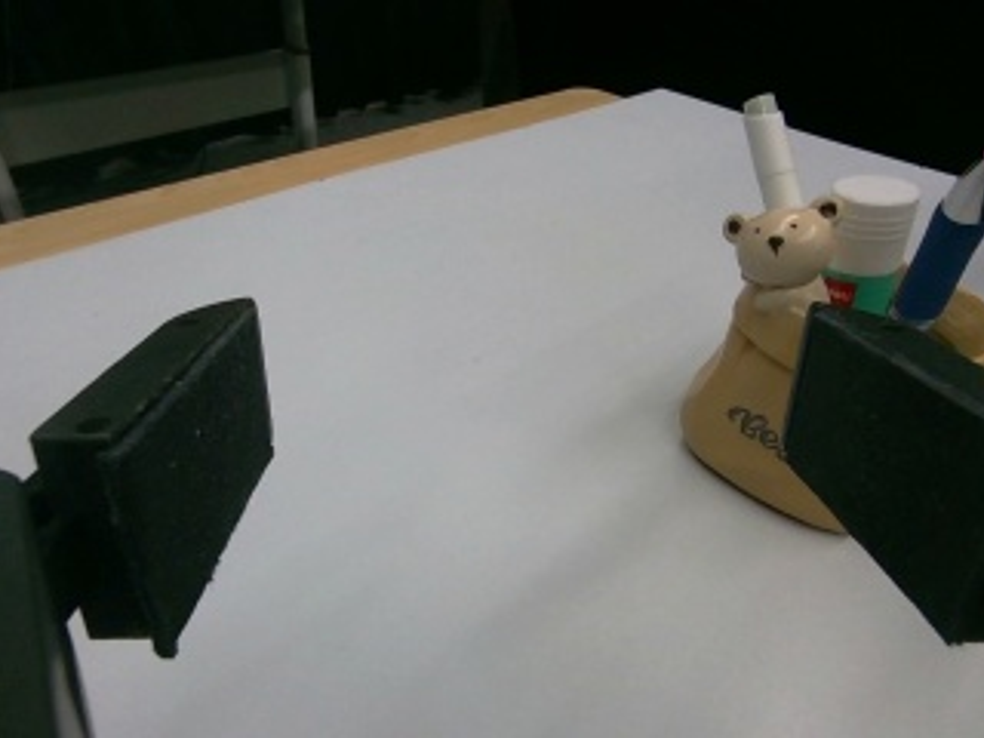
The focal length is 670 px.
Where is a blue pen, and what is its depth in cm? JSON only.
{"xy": [967, 207], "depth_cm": 14.5}
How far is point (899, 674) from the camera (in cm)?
19.4
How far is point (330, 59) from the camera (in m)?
2.258
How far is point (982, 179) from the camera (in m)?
0.141
